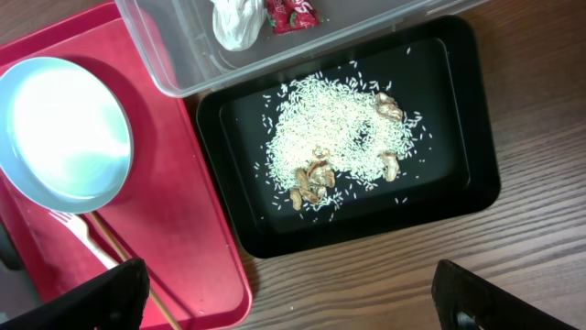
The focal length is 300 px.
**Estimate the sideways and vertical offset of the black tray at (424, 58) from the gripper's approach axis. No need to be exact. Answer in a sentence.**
Move the gripper 13 centimetres to the right and 4 centimetres up.

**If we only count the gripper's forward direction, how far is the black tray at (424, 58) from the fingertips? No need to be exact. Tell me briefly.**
Around 25 centimetres forward.

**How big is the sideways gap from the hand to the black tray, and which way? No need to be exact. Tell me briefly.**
Looks like 13 centimetres to the right.

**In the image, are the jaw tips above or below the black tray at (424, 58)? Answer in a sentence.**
In the image, the jaw tips are below the black tray at (424, 58).

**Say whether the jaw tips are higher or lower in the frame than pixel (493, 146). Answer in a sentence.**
The jaw tips are lower in the frame.

